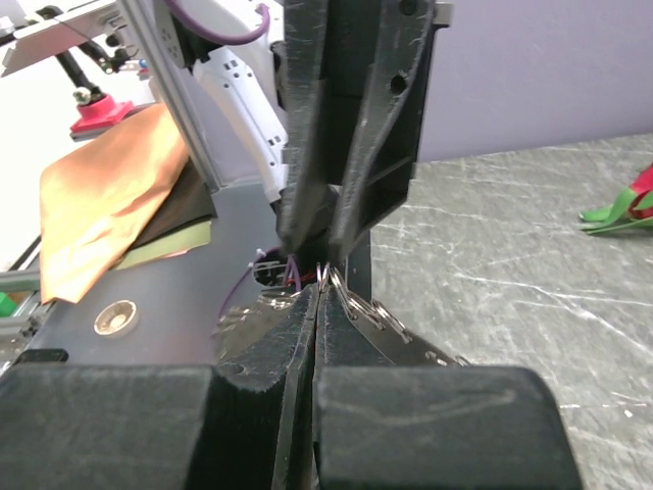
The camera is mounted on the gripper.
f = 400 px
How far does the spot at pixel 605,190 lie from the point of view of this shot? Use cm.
63.7 cm
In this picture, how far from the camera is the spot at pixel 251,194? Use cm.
82.6 cm
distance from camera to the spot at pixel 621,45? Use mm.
672 mm
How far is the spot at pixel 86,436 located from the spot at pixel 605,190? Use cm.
76.4 cm
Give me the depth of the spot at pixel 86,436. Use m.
0.031 m
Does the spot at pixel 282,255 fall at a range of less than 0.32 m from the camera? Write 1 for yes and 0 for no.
0
